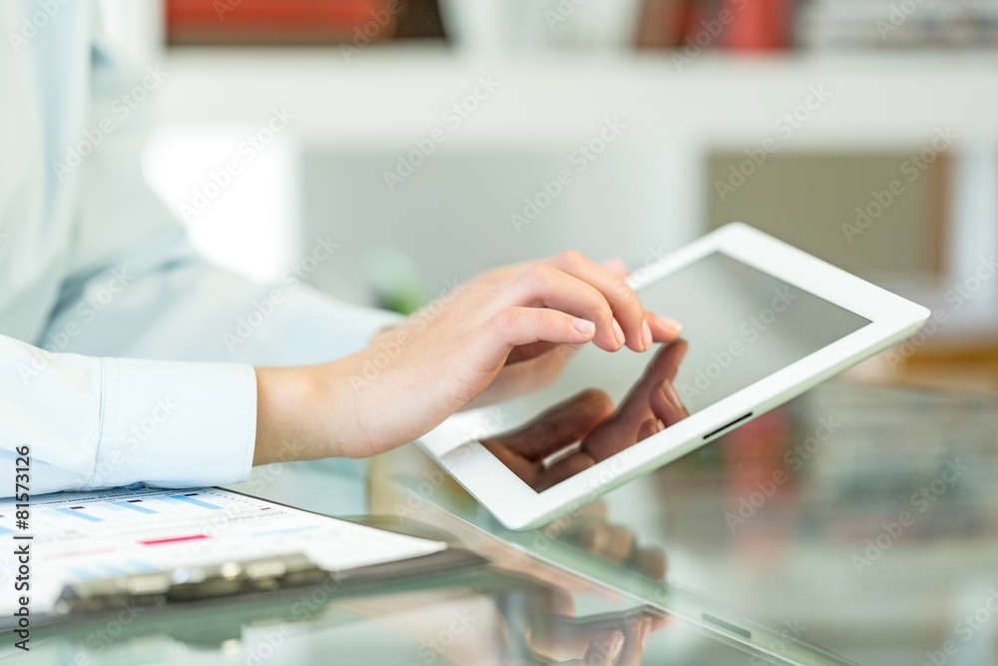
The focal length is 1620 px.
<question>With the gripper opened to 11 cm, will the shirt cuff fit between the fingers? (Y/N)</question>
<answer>Y</answer>
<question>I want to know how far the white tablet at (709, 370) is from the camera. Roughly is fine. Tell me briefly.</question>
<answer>Around 66 cm.</answer>
